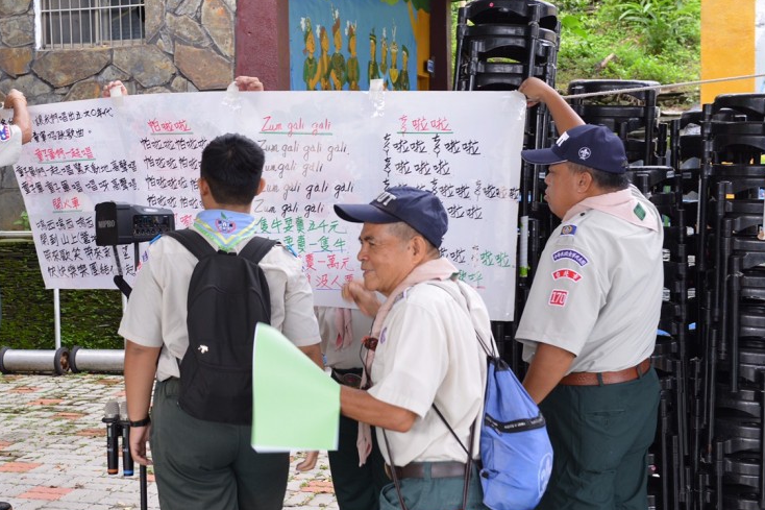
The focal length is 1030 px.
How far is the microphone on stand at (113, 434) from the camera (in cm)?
403.9
